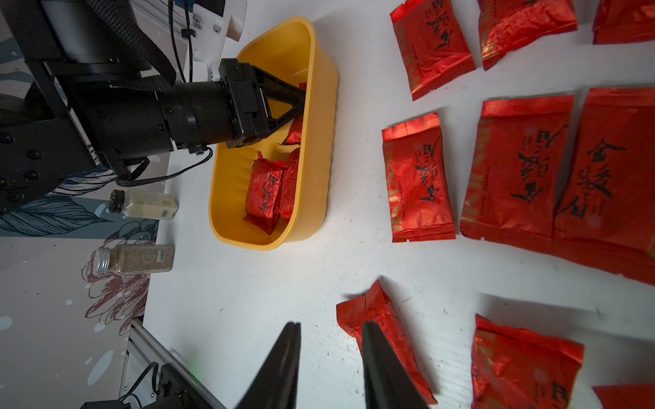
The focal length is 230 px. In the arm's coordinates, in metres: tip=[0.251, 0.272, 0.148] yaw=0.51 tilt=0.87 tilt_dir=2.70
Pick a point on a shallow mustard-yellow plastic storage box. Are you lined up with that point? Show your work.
Shallow mustard-yellow plastic storage box: pixel (287, 53)
Going straight down, the gripper lands at: (417, 291)
Offset right in the picture ~ -0.130 m
Offset up in the picture ~ 0.267 m
Picture right, in the arm's axes = (cos(yaw), sin(yaw)) = (cos(0.51), sin(0.51)) = (0.873, 0.488)
Picture up, in the arm's axes = (-sin(yaw), cos(yaw)) = (-0.488, 0.873)
Move = offset right * picture right + offset up * picture up = -0.130 * (0.873, 0.488) + 0.267 * (-0.488, 0.873) = (-0.244, 0.170) m
Target = tip + move = (0.251, 0.272) + (-0.244, 0.170) = (0.007, 0.442) m
Length of the move = sqrt((-0.244)**2 + 0.170**2) = 0.297 m
Lined up (within 0.02 m)? 0.297 >= 0.02, so no
